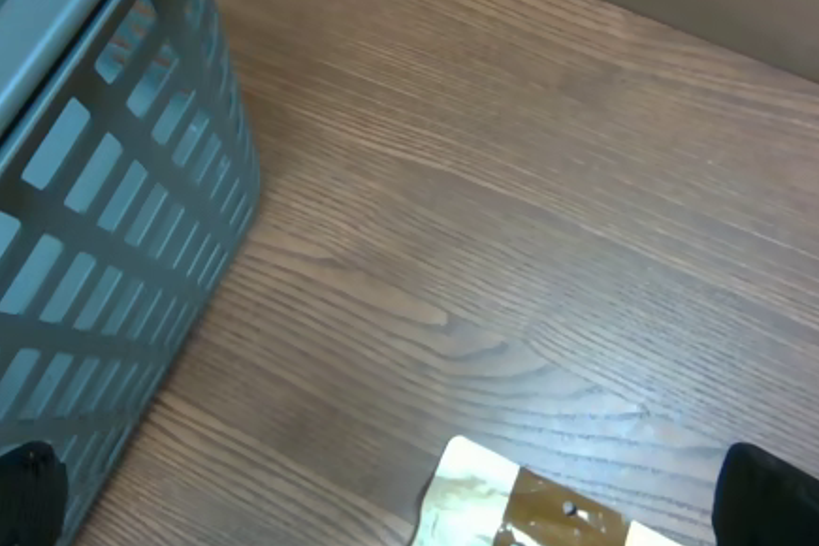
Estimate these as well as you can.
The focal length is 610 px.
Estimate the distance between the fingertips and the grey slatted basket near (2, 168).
Roughly 4.7 inches

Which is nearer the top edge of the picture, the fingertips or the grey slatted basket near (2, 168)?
The grey slatted basket near (2, 168)

